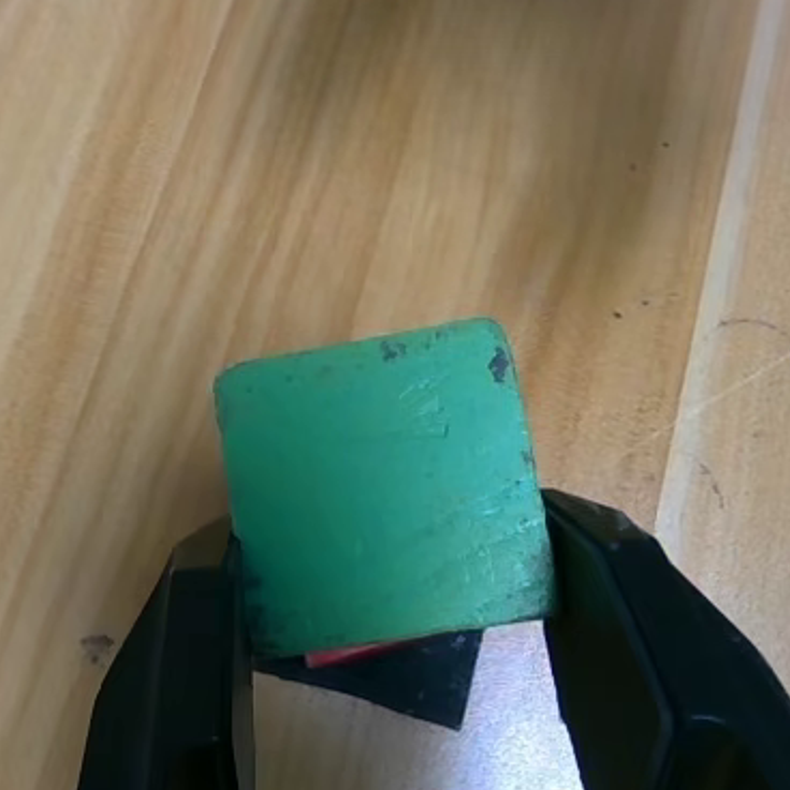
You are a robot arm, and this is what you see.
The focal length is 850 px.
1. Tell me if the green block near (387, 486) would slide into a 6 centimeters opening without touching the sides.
Yes.
